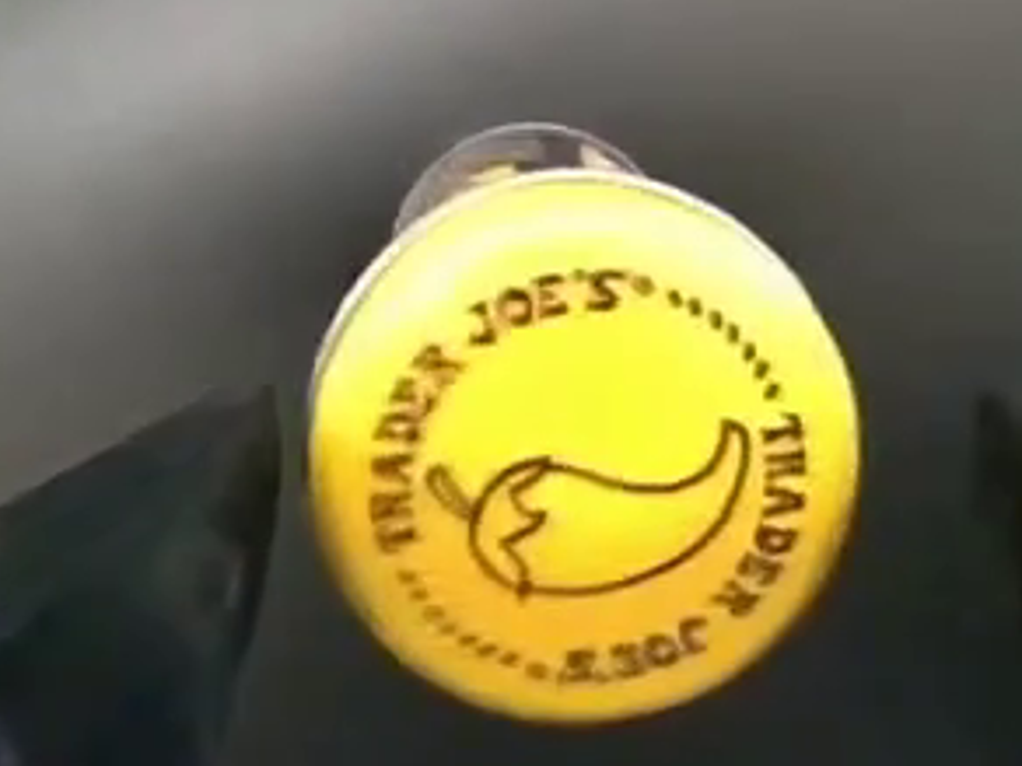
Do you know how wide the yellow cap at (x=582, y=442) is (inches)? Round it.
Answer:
2 inches
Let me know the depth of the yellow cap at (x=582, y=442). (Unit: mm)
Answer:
92 millimetres
